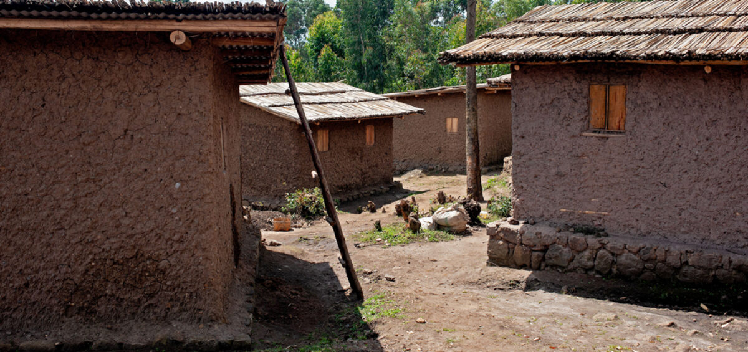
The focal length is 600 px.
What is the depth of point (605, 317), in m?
6.352
